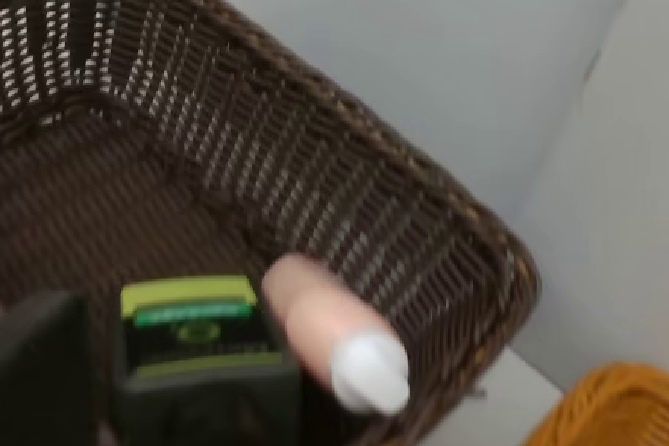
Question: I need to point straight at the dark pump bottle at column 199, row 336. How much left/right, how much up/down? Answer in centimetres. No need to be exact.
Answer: left: 9 centimeters and down: 14 centimeters

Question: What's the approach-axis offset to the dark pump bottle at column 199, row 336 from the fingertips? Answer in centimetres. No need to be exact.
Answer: approximately 19 centimeters

